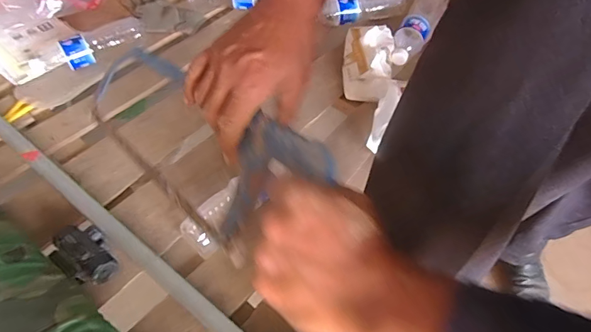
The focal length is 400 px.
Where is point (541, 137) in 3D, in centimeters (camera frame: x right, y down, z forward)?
(13.1, -1.5, 21.5)

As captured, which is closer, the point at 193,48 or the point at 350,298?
the point at 350,298

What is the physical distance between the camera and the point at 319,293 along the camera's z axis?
0.258m

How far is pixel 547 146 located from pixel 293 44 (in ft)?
0.708

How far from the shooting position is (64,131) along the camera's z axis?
774mm

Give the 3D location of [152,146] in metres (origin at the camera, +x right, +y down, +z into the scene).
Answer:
(-0.262, -0.035, 0.736)

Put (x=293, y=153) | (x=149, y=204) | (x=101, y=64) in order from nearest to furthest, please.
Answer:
(x=293, y=153) → (x=149, y=204) → (x=101, y=64)

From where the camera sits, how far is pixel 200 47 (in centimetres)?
95.8

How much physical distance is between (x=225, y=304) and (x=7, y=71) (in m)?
0.723

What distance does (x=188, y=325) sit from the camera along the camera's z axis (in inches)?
21.56

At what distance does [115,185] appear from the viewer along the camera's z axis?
2.273 feet

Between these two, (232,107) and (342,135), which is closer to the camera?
(232,107)

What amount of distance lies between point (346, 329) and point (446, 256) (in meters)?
0.098

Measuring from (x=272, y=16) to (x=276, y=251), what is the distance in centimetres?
20.5

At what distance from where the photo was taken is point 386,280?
0.244m

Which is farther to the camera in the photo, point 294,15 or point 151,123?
point 151,123

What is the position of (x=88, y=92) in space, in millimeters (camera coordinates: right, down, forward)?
(-429, -153, 834)

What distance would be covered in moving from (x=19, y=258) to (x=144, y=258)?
147 millimetres

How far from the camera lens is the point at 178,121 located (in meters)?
0.775

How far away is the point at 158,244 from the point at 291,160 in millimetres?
396

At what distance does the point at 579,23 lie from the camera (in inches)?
7.00

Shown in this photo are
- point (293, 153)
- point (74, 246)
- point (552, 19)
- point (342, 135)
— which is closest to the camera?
point (552, 19)

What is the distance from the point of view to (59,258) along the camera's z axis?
1.941ft
